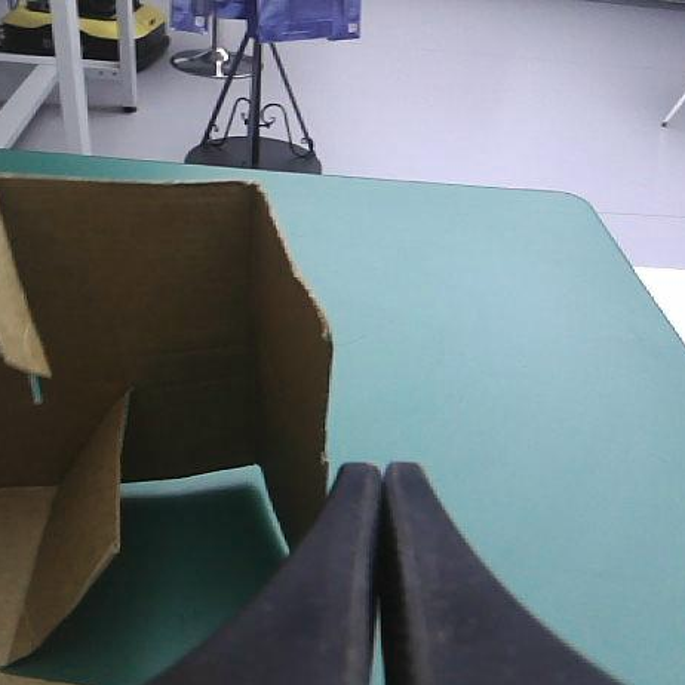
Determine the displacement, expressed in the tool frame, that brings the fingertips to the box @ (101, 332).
left 5.0 in / down 2.0 in / forward 8.4 in
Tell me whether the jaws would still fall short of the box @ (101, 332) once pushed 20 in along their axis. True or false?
false
